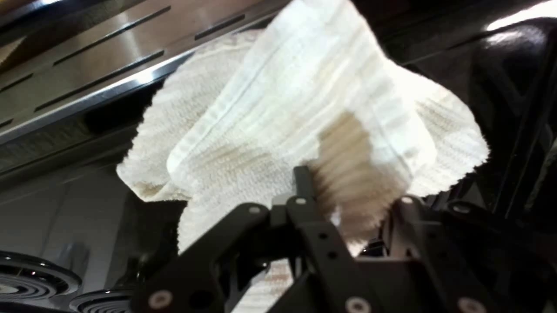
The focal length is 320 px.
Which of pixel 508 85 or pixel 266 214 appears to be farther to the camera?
pixel 508 85

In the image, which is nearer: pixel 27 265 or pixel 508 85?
pixel 508 85

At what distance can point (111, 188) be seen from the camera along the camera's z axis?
258mm

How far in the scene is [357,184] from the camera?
0.487 feet

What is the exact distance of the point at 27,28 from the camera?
0.223 meters

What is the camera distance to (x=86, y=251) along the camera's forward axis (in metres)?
0.347

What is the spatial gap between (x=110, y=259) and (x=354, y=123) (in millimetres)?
349

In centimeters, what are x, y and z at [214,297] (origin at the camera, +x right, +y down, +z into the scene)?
(-1.7, 3.7, 8.4)

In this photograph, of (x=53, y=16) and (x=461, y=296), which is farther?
(x=53, y=16)

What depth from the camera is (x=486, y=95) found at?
19.9 centimetres

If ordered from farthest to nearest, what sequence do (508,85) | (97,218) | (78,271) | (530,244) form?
1. (78,271)
2. (97,218)
3. (508,85)
4. (530,244)

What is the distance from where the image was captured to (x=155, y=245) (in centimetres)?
34.7

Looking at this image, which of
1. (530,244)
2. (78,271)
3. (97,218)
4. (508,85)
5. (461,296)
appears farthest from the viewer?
(78,271)

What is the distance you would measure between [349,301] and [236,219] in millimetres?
55

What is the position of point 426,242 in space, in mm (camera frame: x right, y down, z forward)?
(43, 25, 94)

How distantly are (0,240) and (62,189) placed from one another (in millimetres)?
122

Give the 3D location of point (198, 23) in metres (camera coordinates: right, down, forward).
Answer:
(-0.056, -0.091, 0.218)

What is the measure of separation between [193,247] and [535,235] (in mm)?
110

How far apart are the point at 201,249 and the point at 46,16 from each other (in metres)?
0.220

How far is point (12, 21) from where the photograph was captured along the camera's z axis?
214 mm

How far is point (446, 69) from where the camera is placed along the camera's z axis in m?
0.181

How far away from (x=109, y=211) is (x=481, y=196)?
13.53 inches

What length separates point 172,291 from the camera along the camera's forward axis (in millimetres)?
82
